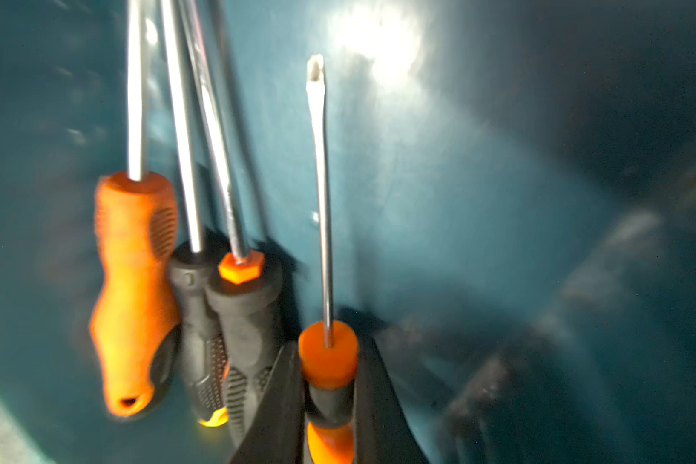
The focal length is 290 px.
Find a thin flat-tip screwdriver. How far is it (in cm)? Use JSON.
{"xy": [194, 258], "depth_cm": 10.4}
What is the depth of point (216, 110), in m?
0.080
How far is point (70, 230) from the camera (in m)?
0.101
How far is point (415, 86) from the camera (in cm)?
6.2
